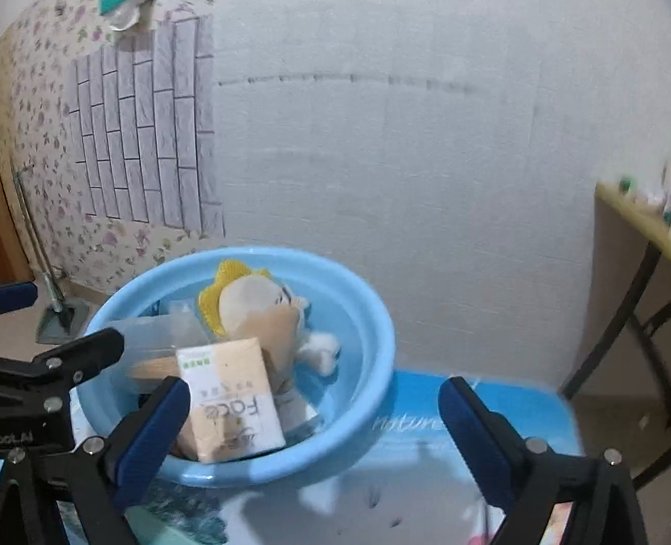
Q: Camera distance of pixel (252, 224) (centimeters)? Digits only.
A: 77.3
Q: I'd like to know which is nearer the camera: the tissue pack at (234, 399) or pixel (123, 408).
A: tissue pack at (234, 399)
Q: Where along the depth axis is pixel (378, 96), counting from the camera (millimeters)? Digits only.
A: 550
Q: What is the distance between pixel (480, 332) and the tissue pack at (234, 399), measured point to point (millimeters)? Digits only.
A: 778
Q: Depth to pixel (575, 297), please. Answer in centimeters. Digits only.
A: 64.4
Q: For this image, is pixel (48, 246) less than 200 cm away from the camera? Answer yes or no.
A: Yes.
